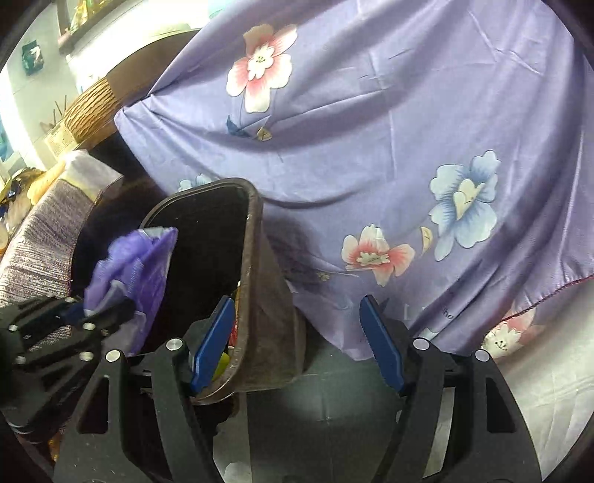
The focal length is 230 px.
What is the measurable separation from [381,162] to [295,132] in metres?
0.141

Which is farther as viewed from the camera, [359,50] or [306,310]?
[306,310]

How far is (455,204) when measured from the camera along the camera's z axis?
224mm

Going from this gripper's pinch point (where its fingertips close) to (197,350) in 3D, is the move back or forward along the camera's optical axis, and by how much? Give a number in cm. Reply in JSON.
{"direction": "back", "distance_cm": 5.6}

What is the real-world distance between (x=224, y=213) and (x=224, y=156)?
0.145m

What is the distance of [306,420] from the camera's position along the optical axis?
519 millimetres

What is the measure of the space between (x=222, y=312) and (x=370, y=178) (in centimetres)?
31.0

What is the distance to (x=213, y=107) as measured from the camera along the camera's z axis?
349 mm

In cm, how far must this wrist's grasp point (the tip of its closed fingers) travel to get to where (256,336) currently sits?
9.2

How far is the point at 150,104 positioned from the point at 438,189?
58.4cm

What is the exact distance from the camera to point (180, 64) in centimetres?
29.0

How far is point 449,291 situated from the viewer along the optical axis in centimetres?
24.9

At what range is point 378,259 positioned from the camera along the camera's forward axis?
1.272ft

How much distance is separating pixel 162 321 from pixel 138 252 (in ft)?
0.671

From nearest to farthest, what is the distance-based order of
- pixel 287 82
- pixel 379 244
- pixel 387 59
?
pixel 387 59 < pixel 287 82 < pixel 379 244

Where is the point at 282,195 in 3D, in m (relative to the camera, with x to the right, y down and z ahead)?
(-0.030, -0.089, 0.445)

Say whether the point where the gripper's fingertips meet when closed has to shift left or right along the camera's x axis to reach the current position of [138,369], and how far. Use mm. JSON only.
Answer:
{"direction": "left", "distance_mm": 62}

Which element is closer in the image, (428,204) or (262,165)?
(428,204)

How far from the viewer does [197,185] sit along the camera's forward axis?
518 millimetres

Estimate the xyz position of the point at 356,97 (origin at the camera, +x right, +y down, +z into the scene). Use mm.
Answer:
(75, -182, 244)

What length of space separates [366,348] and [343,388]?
179 millimetres

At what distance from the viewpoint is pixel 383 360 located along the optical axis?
0.259 feet

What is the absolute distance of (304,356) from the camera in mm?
597

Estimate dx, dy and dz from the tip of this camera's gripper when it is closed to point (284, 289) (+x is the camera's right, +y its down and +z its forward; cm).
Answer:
(-2.6, 5.6, 29.8)

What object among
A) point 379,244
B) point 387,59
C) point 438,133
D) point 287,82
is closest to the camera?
point 387,59

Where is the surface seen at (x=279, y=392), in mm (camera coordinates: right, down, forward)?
(-55, 466, 585)

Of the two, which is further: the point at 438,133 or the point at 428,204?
the point at 428,204
